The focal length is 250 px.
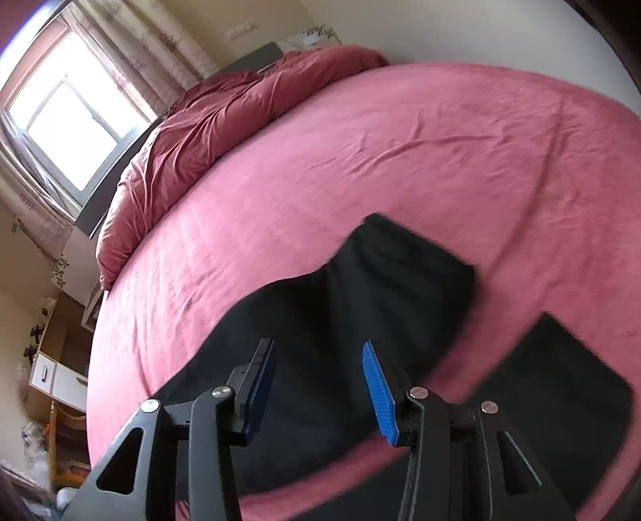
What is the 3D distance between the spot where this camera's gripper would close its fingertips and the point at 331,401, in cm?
7.2

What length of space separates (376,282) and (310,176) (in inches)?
10.84

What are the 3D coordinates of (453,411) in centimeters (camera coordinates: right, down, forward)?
(4.7, 4.5, 6.8)

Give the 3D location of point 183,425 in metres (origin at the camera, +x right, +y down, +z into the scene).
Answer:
(-0.043, 0.047, 0.061)

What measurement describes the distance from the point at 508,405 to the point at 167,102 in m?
1.98

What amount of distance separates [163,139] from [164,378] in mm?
1051

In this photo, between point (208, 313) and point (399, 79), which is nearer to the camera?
point (208, 313)

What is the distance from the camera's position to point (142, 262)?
26.76 inches

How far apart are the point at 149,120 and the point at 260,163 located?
55.14 inches

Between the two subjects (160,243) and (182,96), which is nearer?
(160,243)

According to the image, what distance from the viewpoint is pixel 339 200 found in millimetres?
324

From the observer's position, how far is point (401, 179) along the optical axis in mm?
289

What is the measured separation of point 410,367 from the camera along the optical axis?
0.526ft

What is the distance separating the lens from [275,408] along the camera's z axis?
18.9cm

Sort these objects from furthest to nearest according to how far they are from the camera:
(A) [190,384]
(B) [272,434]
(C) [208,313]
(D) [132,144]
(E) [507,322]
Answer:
(D) [132,144]
(C) [208,313]
(A) [190,384]
(B) [272,434]
(E) [507,322]

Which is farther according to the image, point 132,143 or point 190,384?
point 132,143

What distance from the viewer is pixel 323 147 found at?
0.44 m

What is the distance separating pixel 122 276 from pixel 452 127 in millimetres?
1143

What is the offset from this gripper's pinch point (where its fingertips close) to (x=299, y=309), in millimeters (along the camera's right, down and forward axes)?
(-17, -11, 83)

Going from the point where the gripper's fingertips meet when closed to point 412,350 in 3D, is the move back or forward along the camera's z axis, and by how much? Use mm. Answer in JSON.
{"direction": "forward", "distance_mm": 37}

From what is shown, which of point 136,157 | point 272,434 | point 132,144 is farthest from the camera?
point 132,144

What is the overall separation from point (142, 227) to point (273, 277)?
87.0 cm

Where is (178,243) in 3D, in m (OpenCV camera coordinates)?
(-0.360, -0.097, 0.561)

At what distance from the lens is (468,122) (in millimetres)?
292

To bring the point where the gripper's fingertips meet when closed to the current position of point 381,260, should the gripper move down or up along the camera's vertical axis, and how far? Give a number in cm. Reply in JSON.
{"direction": "up", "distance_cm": 5.4}

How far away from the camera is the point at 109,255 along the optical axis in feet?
2.58

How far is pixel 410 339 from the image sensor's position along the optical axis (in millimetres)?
170
